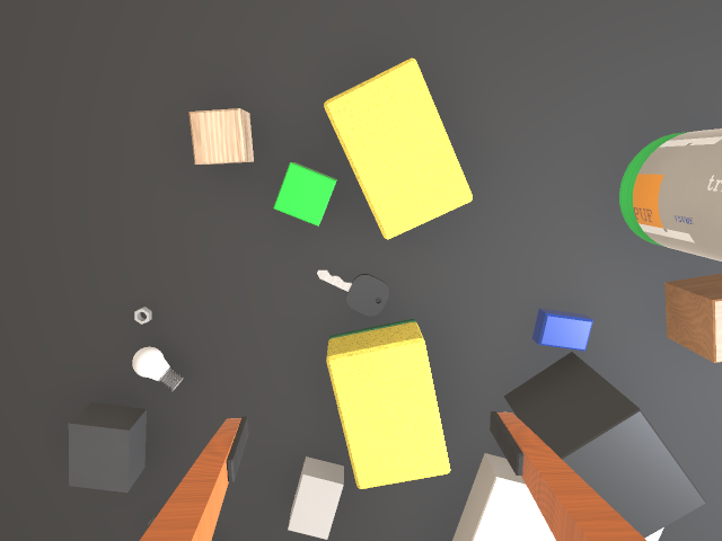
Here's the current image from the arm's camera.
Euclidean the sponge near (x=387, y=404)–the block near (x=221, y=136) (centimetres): 18.4
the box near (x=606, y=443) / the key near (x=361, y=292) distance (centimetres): 15.8
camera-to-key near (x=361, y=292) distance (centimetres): 32.3
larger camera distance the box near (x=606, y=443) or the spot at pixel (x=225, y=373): spot at pixel (x=225, y=373)
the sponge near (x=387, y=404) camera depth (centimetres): 30.0
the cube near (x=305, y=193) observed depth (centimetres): 28.4
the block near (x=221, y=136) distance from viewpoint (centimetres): 27.6
